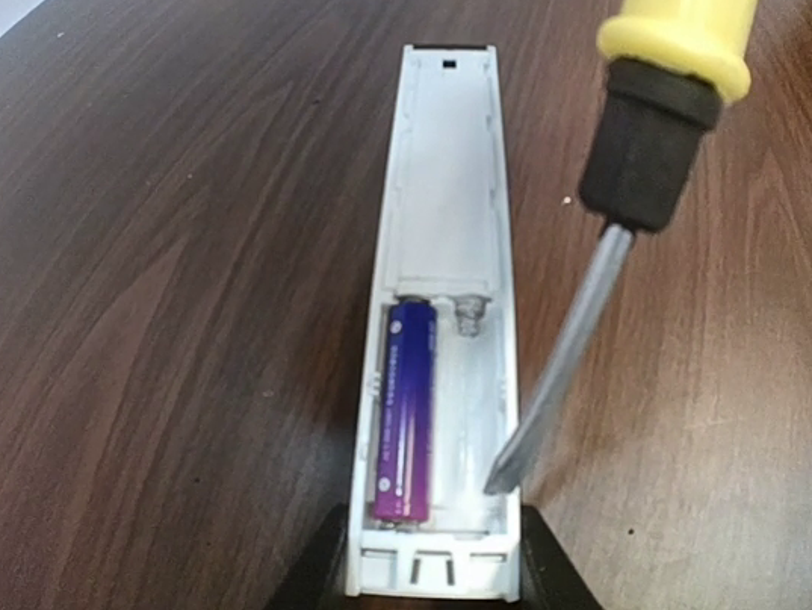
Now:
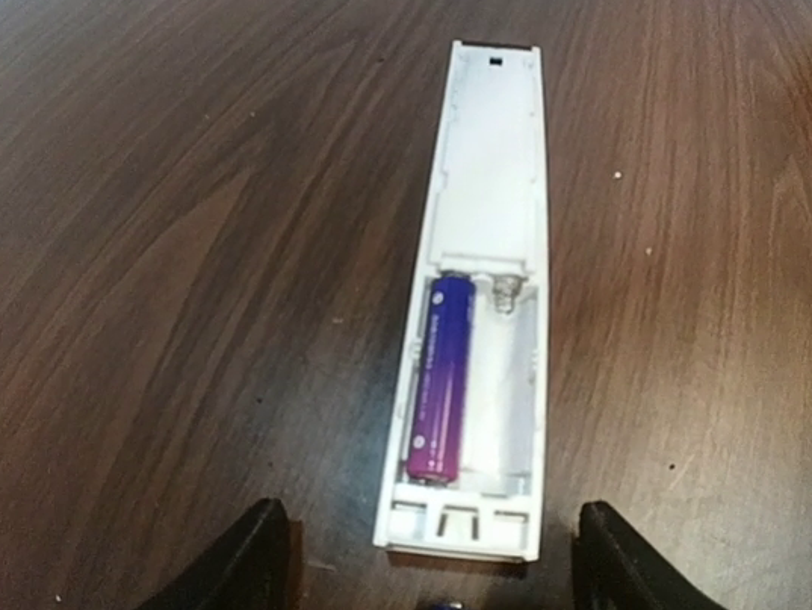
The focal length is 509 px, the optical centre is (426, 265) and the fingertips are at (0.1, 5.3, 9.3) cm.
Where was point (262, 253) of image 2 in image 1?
[196, 326]
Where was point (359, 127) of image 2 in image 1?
[291, 180]
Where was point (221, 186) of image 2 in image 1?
[159, 258]
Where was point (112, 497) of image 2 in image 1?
[73, 576]
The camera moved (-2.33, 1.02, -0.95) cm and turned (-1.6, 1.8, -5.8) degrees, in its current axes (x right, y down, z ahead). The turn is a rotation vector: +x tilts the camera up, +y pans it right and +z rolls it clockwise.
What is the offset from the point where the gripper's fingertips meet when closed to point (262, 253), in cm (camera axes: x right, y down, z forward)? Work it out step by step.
Same point in image 1: (196, 326)
Lens distortion: too large to triangulate
Depth ≈ 14.1 cm
Right of the camera ≈ -4.7 cm
Down from the camera ≈ -0.3 cm
Offset = (right, down, depth) − fingertips = (-4.7, -0.3, 14.1) − (0.1, 5.3, 9.3) = (-4.8, -5.6, 4.8) cm
Is that point where the fingertips would close? no
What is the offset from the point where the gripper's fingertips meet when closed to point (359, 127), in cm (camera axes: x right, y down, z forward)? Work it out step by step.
Same point in image 1: (291, 180)
Lens distortion: small
Without the rotation = (291, 180) rotated by (1.6, -1.8, 5.8) degrees = (283, 150)
Shift in x = 283 − 359 = -76 px
Pixels from centre = 283 − 426 = -143 px
Depth = (focal length × move right − pixels from centre × move ahead) / shift = (509 × (-2.33) − (-143) × (-0.95)) / (-76) = (-1185.97 − 135.85) / (-76) = -1321.82 / (-76) = 17.4 cm
Right of the camera ≈ -2.4 cm
Down from the camera ≈ -4.9 cm
Offset = (right, down, depth) − fingertips = (-2.4, -4.9, 17.4) − (0.1, 5.3, 9.3) = (-2.5, -10.2, 8.1) cm
Is that point where the fingertips would close? no
